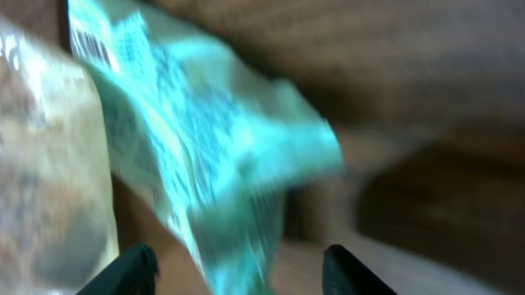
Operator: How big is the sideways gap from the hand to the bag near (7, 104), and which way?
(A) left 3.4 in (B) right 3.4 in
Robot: A
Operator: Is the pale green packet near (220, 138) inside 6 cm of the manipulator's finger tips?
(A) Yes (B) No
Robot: A
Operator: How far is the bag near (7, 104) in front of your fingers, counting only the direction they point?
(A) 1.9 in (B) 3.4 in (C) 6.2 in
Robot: A
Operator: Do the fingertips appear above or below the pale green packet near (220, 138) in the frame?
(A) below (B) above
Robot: A
